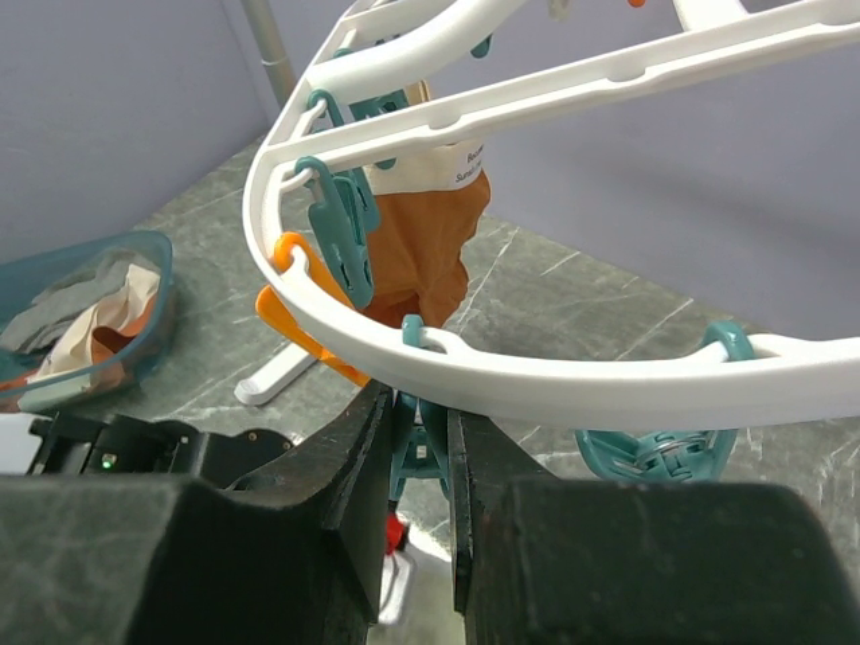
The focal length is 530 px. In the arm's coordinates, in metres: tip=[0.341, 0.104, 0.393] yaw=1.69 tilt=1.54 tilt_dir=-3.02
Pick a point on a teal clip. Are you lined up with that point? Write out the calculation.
Teal clip: pixel (427, 436)
Where the gripper would land, going straight down: (421, 384)
Offset right in the picture ≈ 0.004 m
Offset up in the picture ≈ -0.021 m
Picture right, in the arm's axes = (cos(yaw), sin(yaw)) = (cos(1.69), sin(1.69)) = (-0.119, 0.993)
Picture up, in the arm's axes = (-sin(yaw), cos(yaw)) = (-0.993, -0.119)
Move = offset right · picture right + offset up · picture up = 0.004 · (-0.119, 0.993) + (-0.021) · (-0.993, -0.119) = (0.020, 0.006) m
Goal = tip + move = (0.341, 0.104) + (0.020, 0.006) = (0.361, 0.110) m
Distance to move = √(0.020² + 0.006²) = 0.021 m
Lined up (within 0.02 m)? 0.021 ≥ 0.02, so no
